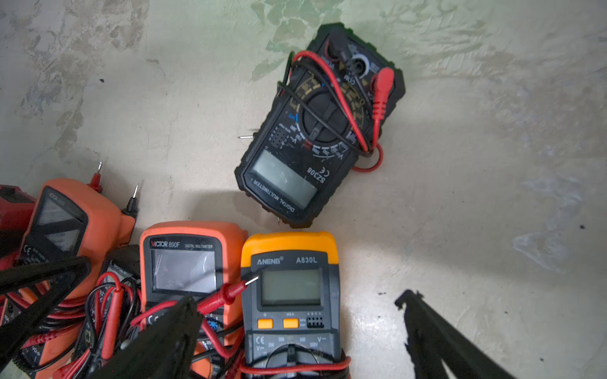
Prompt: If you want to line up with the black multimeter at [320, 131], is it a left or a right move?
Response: Right.

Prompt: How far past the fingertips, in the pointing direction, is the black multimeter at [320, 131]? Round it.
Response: ~8 cm.

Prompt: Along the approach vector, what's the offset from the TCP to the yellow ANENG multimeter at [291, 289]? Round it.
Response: ~4 cm.

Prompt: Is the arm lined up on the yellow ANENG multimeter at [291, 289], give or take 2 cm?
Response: No.

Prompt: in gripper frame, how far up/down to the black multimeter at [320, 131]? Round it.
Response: Up: 6 cm.

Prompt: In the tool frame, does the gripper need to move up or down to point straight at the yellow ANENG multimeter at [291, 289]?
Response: Down.

